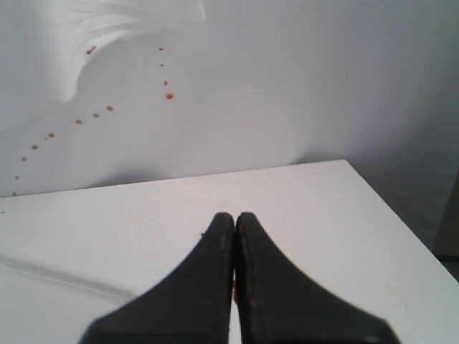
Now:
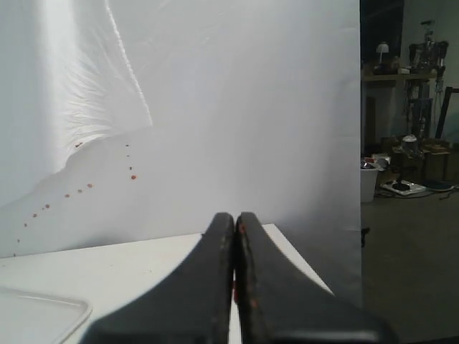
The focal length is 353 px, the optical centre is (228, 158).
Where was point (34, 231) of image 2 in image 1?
[34, 166]
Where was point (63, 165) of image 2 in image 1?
[73, 87]
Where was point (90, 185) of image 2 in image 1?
[109, 108]
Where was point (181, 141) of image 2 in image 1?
[243, 46]
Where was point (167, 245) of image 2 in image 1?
[215, 188]
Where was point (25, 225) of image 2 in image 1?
[23, 159]
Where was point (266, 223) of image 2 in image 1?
[335, 158]
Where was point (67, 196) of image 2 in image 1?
[78, 121]
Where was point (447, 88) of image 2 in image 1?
out of view
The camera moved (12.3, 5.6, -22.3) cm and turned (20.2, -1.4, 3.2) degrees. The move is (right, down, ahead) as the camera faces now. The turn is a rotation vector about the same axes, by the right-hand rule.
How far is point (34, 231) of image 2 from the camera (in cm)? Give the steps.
Match in image 1: (34, 166)
Lens distortion: small
Without the rotation = (34, 166) rotated by (-20.2, 1.4, -3.2) degrees = (35, 308)
Shift in y = 308 - 231 = 77 px
Pixels from centre = 308 - 158 = 150 px
Depth = (focal length · move down - pixels from centre · move ahead) / shift = (353 · 5.6 - 150 · (-22.3)) / 77 = (1976.8 - (-3345)) / 77 = 5321.8 / 77 = 69.1 cm
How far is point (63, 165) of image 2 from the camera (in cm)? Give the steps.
Match in image 1: (73, 87)
Lens distortion: small
Without the rotation = (73, 87) rotated by (-20.2, 1.4, -3.2) degrees = (84, 221)
Shift in y = 221 - 165 = 56 px
Pixels from centre = 221 - 158 = 63 px
Depth = (focal length · move down - pixels from centre · move ahead) / shift = (353 · 5.6 - 63 · (-22.3)) / 56 = (1976.8 - (-1404.9)) / 56 = 3381.7 / 56 = 60.4 cm
